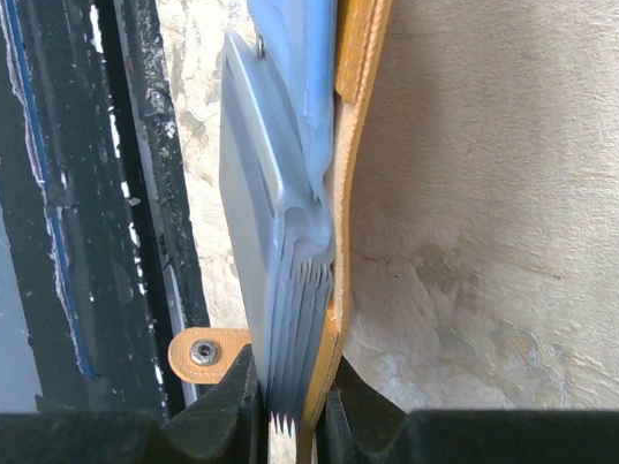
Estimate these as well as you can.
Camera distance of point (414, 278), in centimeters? I'd say 15.8 cm.
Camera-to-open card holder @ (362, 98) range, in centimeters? Its depth is about 8.1 cm.
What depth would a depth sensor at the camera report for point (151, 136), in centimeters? It's 22.4 cm away.
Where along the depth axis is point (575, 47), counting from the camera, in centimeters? About 12.2 cm.
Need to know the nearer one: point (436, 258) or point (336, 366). Point (336, 366), by the look of it.
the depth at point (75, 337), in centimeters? That's 26.6 cm.
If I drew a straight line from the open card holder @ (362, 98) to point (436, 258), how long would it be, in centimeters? 8.3 cm
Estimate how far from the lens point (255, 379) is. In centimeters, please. 10.7 cm, roughly.
